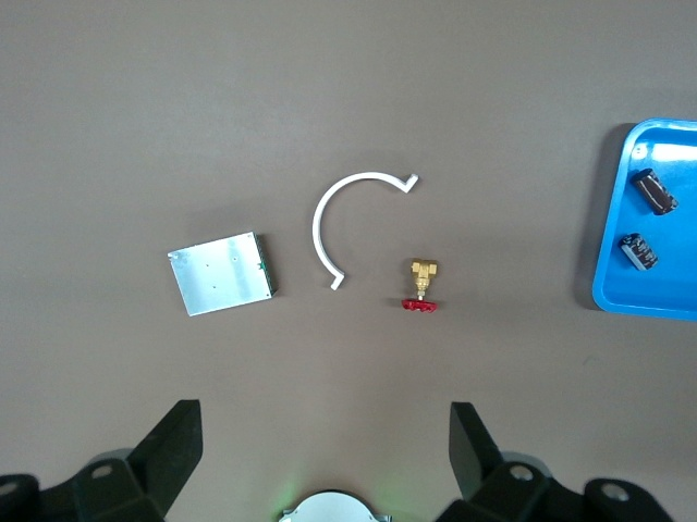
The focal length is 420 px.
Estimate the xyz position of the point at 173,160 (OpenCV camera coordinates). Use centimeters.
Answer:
(-25.9, -15.3, 61.0)

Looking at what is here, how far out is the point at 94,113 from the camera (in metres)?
0.601

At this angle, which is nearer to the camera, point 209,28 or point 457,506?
point 457,506

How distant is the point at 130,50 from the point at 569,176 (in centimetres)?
63.6

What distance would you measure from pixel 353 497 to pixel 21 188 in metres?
0.720

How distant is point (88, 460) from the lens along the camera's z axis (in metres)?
0.726

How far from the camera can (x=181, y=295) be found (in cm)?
65.4

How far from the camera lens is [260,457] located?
0.708 meters

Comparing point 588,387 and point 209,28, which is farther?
point 588,387

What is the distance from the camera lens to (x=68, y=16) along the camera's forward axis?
0.575 meters

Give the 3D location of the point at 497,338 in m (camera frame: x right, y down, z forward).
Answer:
(0.222, 0.112, 0.644)

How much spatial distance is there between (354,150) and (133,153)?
1.056 ft

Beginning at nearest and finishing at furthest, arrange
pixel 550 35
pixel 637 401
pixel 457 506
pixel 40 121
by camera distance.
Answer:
pixel 457 506, pixel 550 35, pixel 40 121, pixel 637 401

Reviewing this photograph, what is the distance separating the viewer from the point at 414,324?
645 mm

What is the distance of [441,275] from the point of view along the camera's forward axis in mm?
627

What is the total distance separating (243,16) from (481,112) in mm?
348

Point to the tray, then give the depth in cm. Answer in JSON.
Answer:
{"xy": [675, 163], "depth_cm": 57.5}

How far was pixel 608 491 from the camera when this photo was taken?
96 mm
